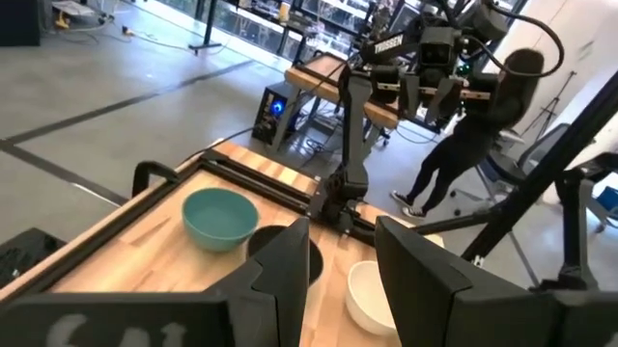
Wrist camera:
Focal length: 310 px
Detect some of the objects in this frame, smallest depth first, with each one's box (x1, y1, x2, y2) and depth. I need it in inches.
- white bowl: [346, 261, 396, 335]; 25.1 in
- teal bowl: [183, 188, 259, 253]; 26.0 in
- black computer tower: [252, 81, 312, 145]; 108.7 in
- black office chair: [450, 123, 569, 213]; 116.5 in
- black tripod: [523, 71, 576, 142]; 167.4 in

